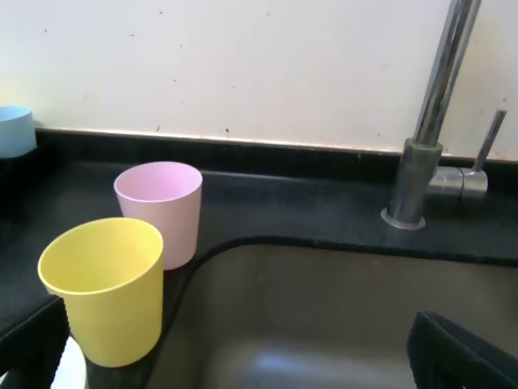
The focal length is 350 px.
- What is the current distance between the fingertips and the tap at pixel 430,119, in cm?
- 33.6cm
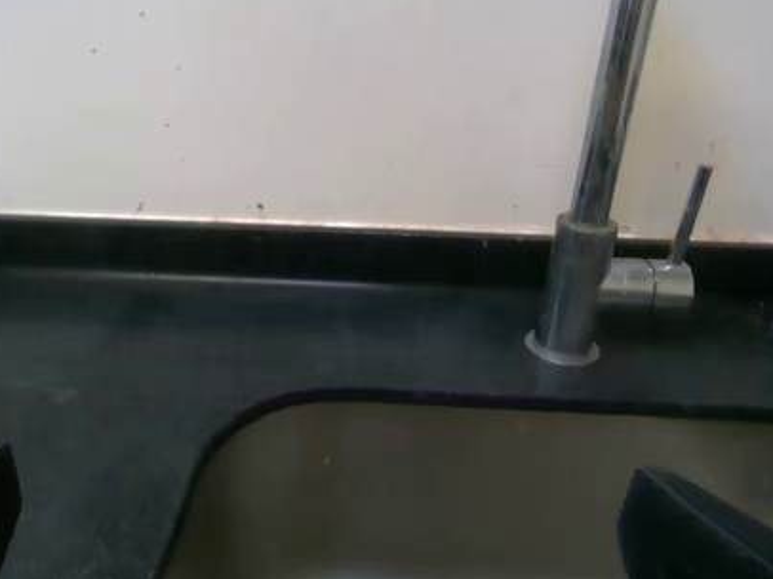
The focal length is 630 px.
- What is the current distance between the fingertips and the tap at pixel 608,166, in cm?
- 33.6cm
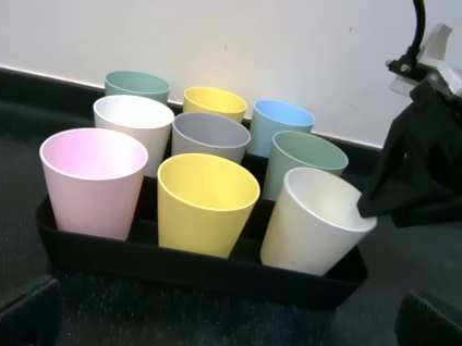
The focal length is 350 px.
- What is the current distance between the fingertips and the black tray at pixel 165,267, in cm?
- 17.6cm
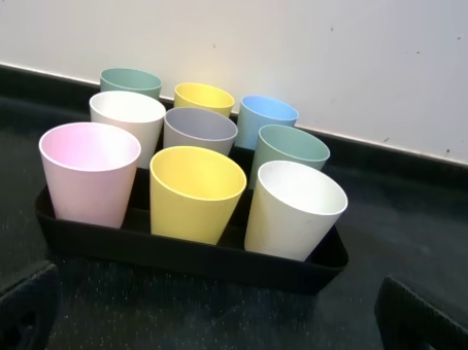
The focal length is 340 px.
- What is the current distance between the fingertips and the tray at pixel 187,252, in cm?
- 16.9cm
